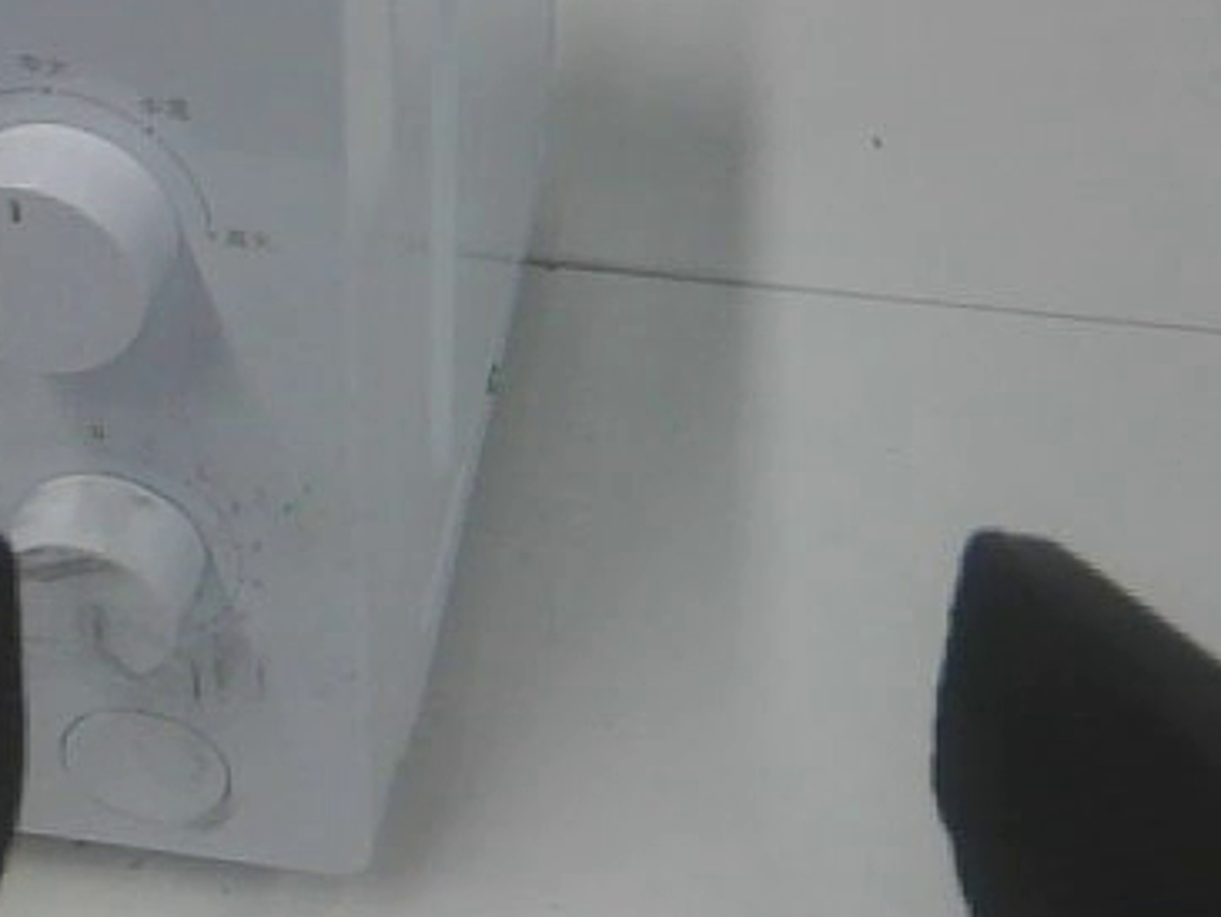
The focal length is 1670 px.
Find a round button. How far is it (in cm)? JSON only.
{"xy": [142, 761], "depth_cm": 34.7}
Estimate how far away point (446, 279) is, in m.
0.37
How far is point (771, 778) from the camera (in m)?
0.40
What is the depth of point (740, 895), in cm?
37.5
